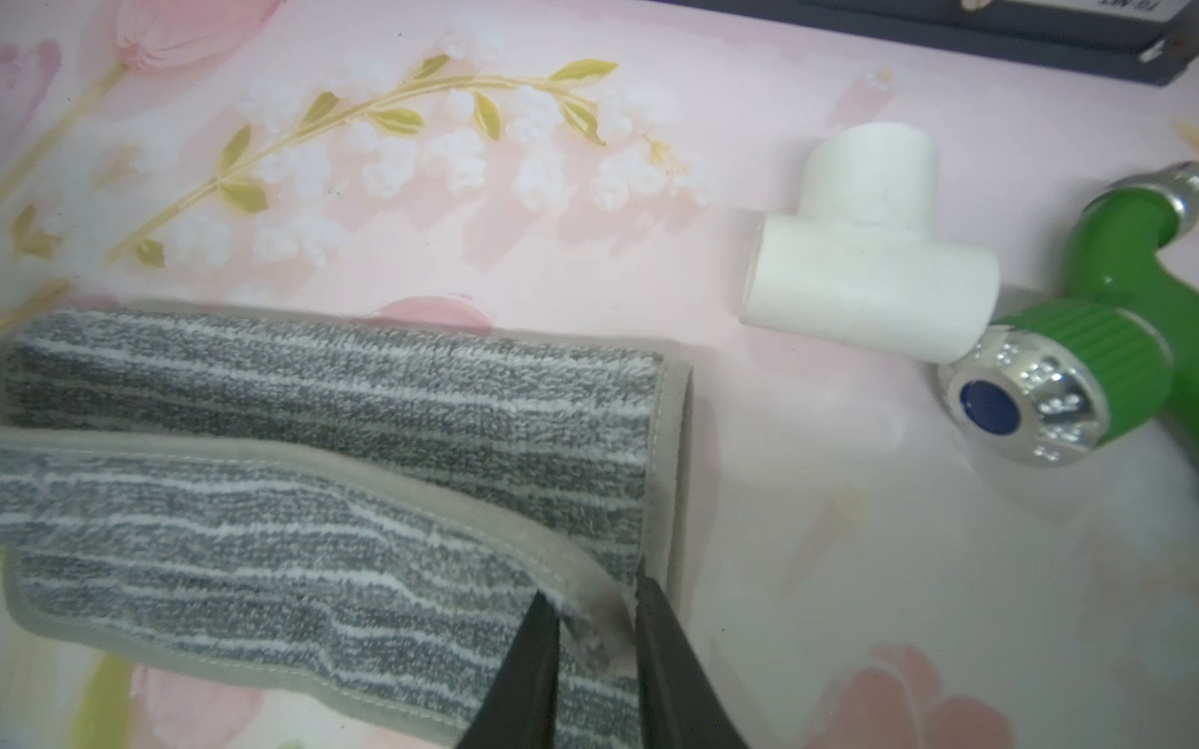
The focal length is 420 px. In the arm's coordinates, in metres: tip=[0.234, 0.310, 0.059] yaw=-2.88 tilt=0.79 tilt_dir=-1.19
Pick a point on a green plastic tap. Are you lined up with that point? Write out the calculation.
Green plastic tap: pixel (1076, 367)
Going straight down, the gripper lands at: (596, 607)
Error right in the image: about 0.116 m
Error up in the image: about 0.051 m
Image right, in the arm's axes = (cos(yaw), sin(yaw)) = (cos(-2.88), sin(-2.88)) = (-0.966, -0.259)
Image up, in the arm's axes = (-sin(yaw), cos(yaw)) = (0.259, -0.966)
Move = error right * image right + error up * image up = 0.116 * (-0.966, -0.259) + 0.051 * (0.259, -0.966) = (-0.099, -0.079) m
Goal = tip + move = (0.234, 0.310) + (-0.099, -0.079) = (0.135, 0.231) m
Length of the move = sqrt((-0.099)^2 + (-0.079)^2) = 0.127 m
Lined up (within 0.02 m)? 0.127 >= 0.02, so no
